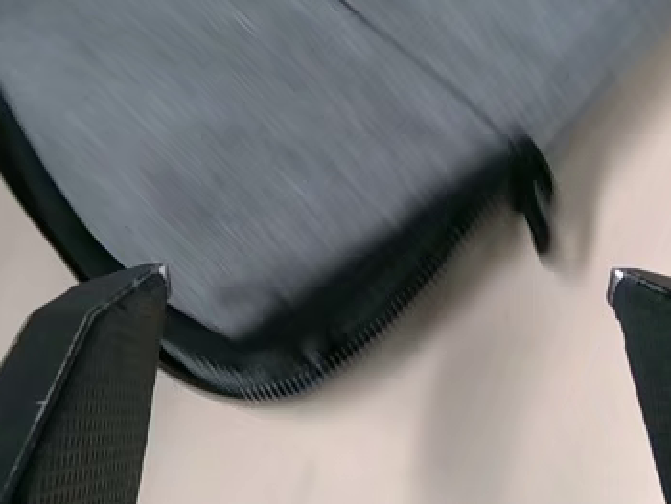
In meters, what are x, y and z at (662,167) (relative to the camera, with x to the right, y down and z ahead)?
(0.057, -0.015, 0.131)

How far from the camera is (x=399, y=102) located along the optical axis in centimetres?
14.3

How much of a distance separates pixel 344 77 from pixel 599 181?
0.052 m

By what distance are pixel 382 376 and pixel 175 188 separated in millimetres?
62

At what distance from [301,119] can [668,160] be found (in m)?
0.069

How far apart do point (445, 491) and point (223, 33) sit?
106mm

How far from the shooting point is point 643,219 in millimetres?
130

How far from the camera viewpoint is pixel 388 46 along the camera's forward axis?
146 millimetres

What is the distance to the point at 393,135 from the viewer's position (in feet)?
0.469

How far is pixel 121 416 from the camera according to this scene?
0.081 metres

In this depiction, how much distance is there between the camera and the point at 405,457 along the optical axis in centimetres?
14.0

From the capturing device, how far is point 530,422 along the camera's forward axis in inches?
5.09

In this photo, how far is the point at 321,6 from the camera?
0.154 meters

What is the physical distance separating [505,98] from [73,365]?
95mm

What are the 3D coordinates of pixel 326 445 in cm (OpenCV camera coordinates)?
(-0.2, 3.7, 14.7)

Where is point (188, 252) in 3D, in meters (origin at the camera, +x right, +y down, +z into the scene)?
(-0.031, 0.000, 0.161)

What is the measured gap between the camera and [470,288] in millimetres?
139
